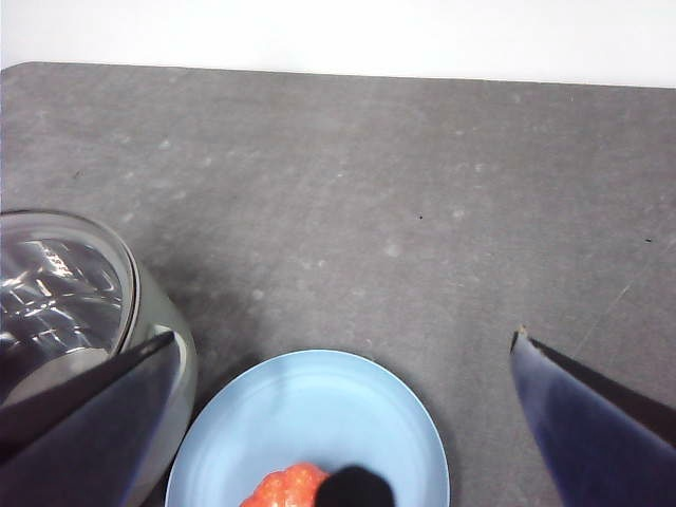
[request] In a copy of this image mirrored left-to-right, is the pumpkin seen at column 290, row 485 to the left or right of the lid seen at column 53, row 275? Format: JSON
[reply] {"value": "left"}
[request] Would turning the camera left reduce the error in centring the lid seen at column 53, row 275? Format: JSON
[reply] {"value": "yes"}
